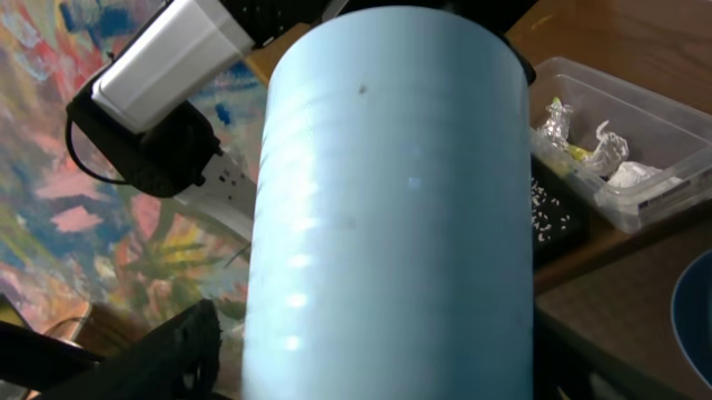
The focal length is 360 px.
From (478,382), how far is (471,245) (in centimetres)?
2.4

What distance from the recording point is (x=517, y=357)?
0.070m

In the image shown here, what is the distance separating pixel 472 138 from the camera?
7.1 cm

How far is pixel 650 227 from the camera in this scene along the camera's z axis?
0.431 m

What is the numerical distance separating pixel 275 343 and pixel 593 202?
1.764 ft

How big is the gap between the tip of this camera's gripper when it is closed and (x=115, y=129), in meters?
0.339

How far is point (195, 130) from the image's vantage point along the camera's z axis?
0.389m

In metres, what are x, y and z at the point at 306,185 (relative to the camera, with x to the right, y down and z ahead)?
(-0.010, -0.003, 0.075)

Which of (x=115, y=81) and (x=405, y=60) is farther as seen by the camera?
(x=115, y=81)

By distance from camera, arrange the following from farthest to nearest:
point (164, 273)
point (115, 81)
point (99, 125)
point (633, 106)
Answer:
point (164, 273), point (633, 106), point (99, 125), point (115, 81)

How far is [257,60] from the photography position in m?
0.868

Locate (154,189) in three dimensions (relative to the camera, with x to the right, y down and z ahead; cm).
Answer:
(-20.8, -0.9, 37.7)

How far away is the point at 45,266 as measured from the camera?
4.241 ft

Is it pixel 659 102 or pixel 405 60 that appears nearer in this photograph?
pixel 405 60

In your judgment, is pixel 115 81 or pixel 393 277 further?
pixel 115 81

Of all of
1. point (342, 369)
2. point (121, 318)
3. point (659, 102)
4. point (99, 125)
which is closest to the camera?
point (342, 369)

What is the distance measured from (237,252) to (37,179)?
647 mm

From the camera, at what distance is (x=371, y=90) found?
0.237ft

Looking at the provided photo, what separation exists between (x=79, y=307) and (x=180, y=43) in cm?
158.9

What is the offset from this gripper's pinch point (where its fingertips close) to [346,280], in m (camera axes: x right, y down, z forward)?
(-0.001, -0.020, -0.029)

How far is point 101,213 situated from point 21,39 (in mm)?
534

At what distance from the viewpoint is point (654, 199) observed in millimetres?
406

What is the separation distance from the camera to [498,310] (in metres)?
0.067

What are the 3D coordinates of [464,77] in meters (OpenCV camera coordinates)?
(0.023, -0.025, 0.074)

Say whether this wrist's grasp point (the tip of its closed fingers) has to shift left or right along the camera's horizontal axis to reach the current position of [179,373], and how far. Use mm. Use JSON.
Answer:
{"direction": "left", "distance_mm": 36}

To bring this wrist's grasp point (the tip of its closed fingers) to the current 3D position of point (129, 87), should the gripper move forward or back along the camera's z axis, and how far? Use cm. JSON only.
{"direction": "forward", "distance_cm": 20.9}

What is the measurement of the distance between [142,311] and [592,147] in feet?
5.288
